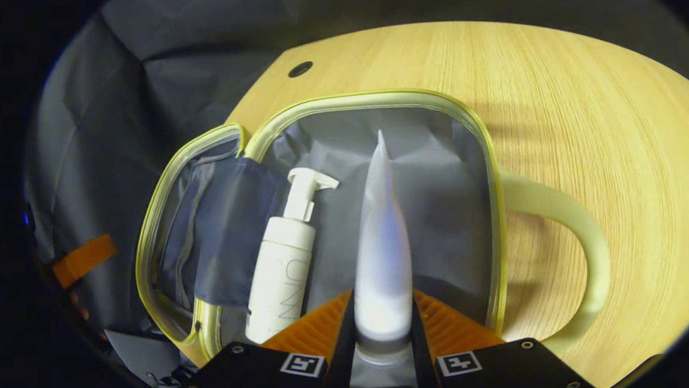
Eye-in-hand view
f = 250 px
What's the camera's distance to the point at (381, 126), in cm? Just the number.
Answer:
19.4
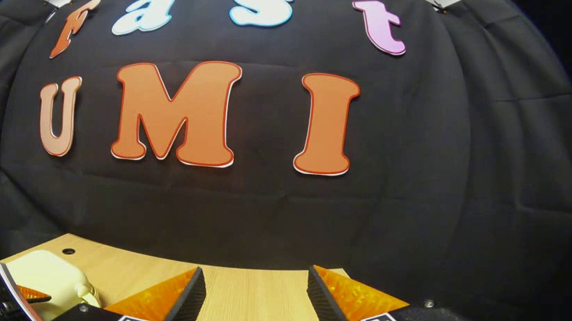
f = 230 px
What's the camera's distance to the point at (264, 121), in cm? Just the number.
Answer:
54.6
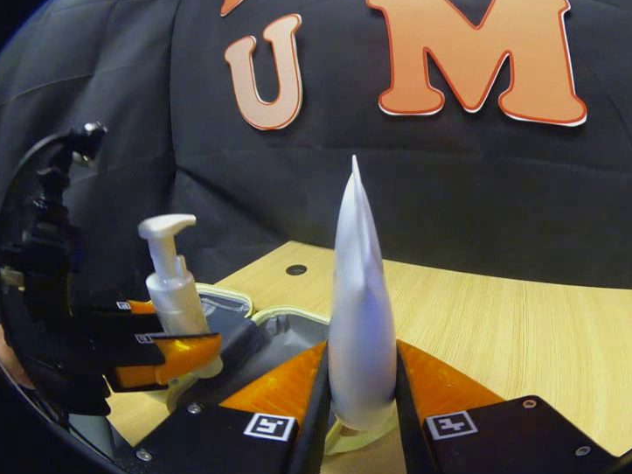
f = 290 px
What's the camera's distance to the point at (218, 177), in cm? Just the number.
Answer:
84.2
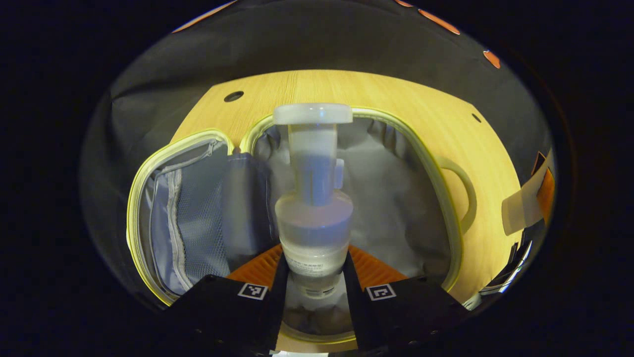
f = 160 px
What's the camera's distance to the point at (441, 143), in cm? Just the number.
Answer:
27.3
